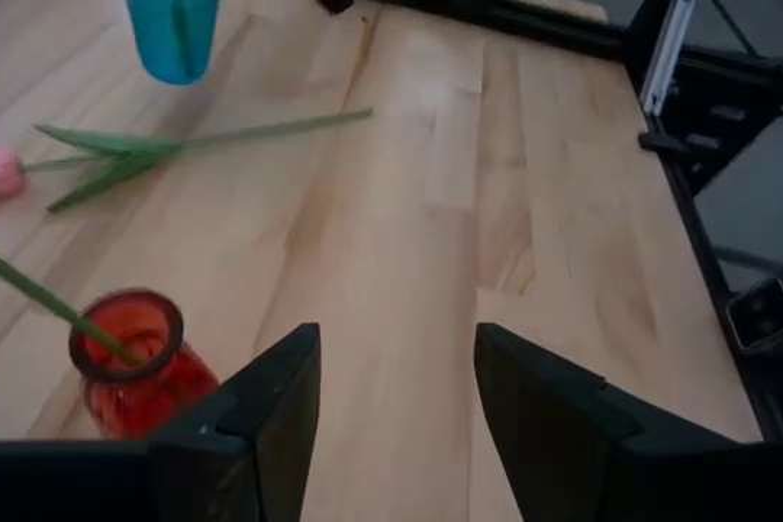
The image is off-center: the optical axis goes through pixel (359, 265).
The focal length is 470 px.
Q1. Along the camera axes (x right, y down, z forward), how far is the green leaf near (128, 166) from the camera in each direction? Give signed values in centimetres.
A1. (-17.4, -7.5, 35.3)

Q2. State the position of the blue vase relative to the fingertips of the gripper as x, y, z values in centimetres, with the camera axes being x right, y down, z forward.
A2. (-14.1, -20.2, 25.1)

